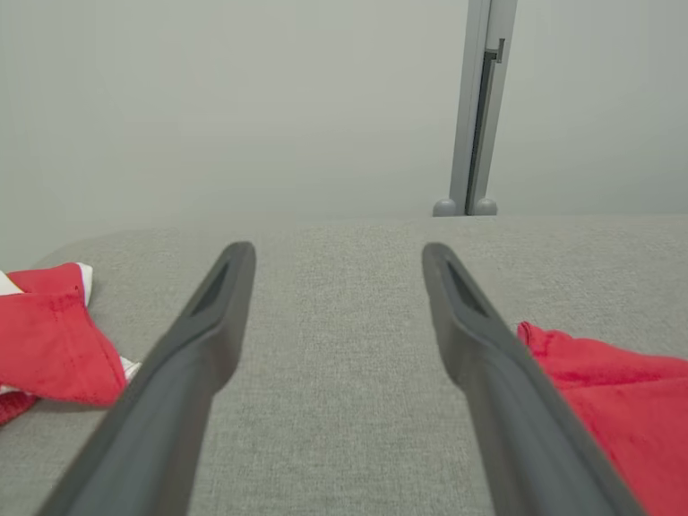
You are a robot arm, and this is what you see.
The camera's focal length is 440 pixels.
is the grey post @ (482, 67) closer than 50 centimetres to the camera
Reply YES or NO.

NO

What is the distance between the camera and point (623, 223)?

43.5 centimetres

Need depth of point (133, 155) from the camera.

74.1 centimetres

I'd like the distance from the camera to point (446, 497).

21.2 centimetres

Taking point (101, 302) as the closer one, how much farther is point (452, 226)?

8.6 centimetres

Next: point (534, 180) or point (470, 386), which is closer to the camera?

point (470, 386)

